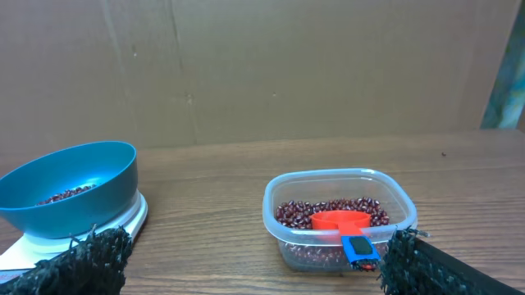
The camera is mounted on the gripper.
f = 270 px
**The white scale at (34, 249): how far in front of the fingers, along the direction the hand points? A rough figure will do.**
7 in along the approach axis.

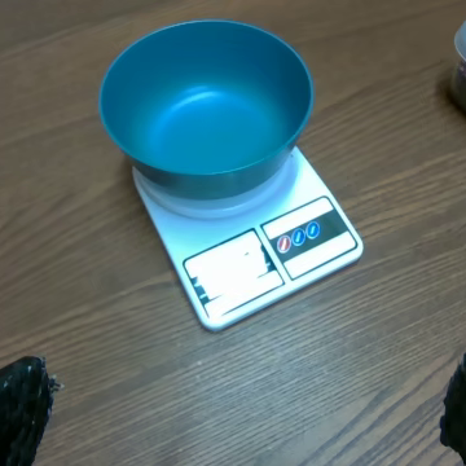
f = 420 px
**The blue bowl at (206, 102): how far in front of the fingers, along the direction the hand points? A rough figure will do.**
14 in along the approach axis.

